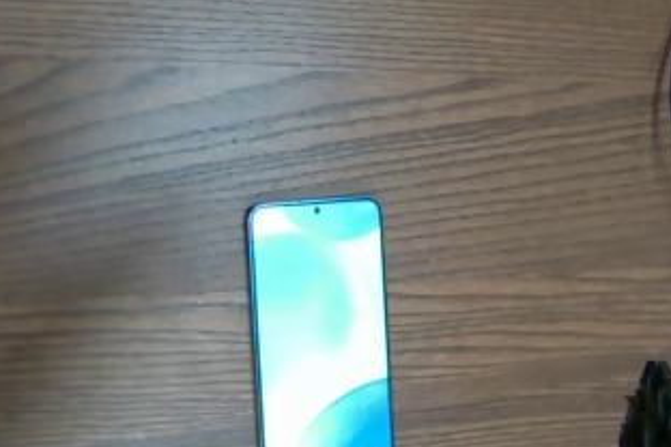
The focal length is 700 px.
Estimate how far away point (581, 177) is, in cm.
43.7
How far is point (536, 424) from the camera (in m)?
0.43
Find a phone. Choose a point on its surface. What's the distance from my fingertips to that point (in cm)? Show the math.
Where the fingertips would meet: at (295, 412), depth ≈ 9.5 cm
Phone: at (317, 274), depth ≈ 37.5 cm
Forward = object depth − fingertip depth = 37.5 − 9.5 = 28.0 cm
Right of the fingertips ≈ 0.9 cm
Down from the fingertips ≈ 2.5 cm
Total distance = √(forward² + right² + down²) = √(28.0² + 0.9² + 2.5²) = 28.1 cm
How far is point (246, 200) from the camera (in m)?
0.37
